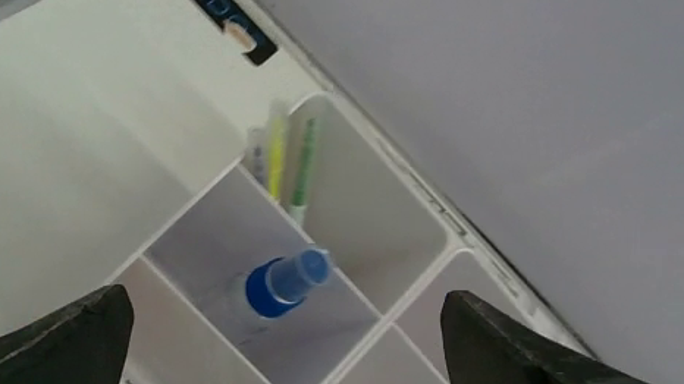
- Check the distance from my fingertips to the blue-capped bottle at (284, 283). Reply in plain English.
- About 0.080 metres straight-line.
